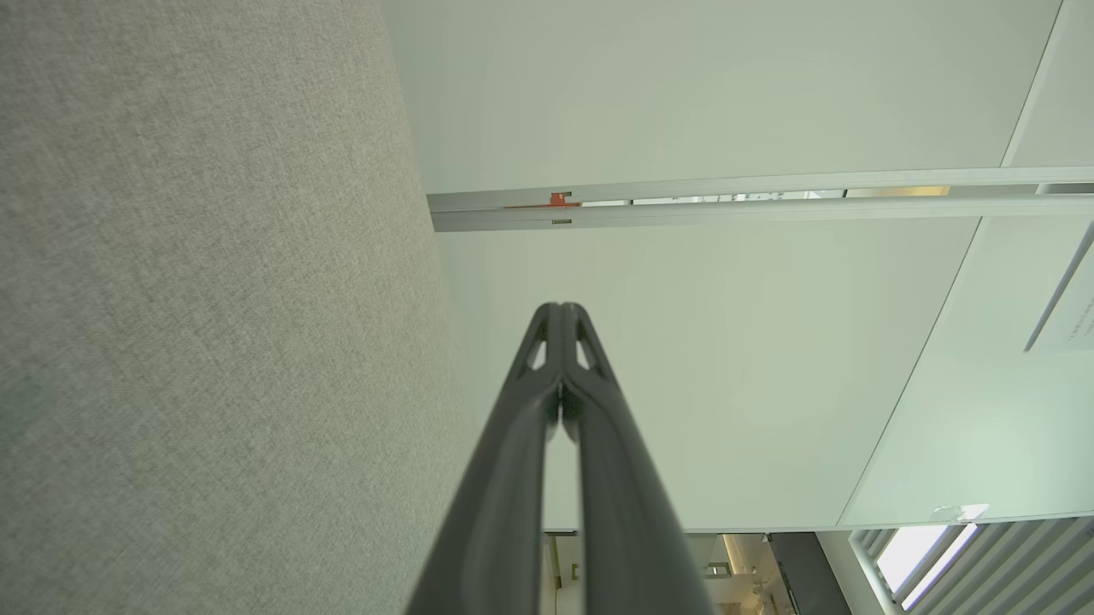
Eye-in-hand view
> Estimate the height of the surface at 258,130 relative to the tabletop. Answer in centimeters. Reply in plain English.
Its height is 0.0 cm.
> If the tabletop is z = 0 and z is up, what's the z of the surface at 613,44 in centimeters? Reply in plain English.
Its height is 19.4 cm.
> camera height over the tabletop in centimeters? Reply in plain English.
It's 15.2 cm up.
